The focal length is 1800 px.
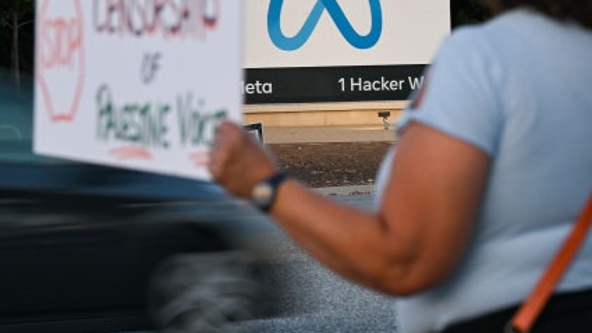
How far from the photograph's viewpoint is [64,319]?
8.20 m

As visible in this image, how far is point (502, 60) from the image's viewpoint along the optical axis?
248 centimetres

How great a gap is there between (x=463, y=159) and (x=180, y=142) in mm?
480

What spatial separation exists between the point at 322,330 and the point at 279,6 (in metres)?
26.0

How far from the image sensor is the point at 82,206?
8.12m

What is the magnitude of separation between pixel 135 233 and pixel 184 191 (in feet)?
1.05

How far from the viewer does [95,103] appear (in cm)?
282

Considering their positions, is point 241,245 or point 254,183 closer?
point 254,183

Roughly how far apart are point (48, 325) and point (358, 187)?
14.2 metres

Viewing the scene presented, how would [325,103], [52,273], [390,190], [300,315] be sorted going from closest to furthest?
[390,190] < [52,273] < [300,315] < [325,103]

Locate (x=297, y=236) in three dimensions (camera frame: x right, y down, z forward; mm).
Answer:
(2, 101, 2603)

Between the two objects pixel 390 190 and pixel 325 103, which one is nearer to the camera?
pixel 390 190

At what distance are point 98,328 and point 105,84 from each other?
5.58m

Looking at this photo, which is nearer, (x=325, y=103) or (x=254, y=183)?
(x=254, y=183)

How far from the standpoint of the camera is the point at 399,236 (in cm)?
247

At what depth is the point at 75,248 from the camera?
8143 millimetres

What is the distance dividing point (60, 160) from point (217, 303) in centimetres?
101

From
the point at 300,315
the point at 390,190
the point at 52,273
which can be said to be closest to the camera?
the point at 390,190

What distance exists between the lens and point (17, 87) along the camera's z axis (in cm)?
830

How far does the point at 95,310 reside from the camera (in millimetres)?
8250

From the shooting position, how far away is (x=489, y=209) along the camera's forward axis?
2.49m

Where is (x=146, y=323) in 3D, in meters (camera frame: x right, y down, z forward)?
(-0.69, 0.73, 8.38)

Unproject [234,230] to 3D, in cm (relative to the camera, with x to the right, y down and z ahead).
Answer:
(-29, 30, 855)
